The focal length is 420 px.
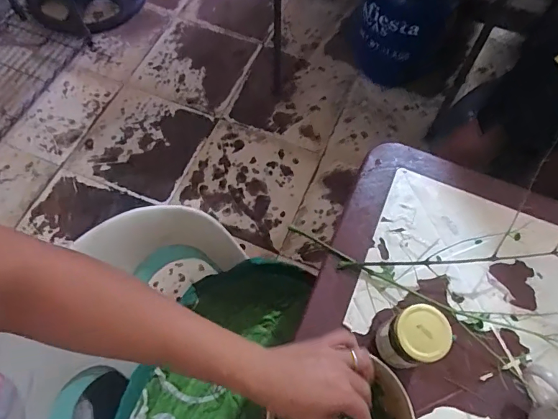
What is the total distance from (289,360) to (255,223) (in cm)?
100.4

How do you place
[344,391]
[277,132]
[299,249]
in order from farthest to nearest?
[277,132] → [299,249] → [344,391]

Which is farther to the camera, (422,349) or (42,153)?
(42,153)

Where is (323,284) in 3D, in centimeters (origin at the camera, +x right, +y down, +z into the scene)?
(6.1, 10.2, 57.9)

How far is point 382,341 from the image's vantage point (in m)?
0.525

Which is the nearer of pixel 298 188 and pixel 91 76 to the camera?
pixel 298 188

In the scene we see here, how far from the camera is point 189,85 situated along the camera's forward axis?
5.279 feet

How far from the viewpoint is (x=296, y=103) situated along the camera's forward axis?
61.76 inches

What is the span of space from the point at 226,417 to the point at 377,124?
3.817 feet

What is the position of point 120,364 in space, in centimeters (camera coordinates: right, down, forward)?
(-21.8, 21.4, 58.7)

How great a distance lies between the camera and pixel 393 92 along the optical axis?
5.235ft

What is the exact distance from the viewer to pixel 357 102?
158.4 centimetres

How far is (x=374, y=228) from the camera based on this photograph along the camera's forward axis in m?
0.611

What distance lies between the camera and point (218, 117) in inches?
61.13

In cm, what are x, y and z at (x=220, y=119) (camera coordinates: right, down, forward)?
(-21.3, -32.9, 154.9)

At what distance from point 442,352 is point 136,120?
1405mm

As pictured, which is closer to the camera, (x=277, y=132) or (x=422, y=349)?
(x=422, y=349)

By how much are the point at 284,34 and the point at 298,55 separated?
11.1 centimetres

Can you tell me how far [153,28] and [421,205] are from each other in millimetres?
1497

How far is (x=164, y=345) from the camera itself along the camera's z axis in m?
0.338

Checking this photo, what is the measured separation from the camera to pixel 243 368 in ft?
1.182

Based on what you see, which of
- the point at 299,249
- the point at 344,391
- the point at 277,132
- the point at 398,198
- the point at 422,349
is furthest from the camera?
the point at 277,132

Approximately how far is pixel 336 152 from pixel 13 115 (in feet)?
3.836
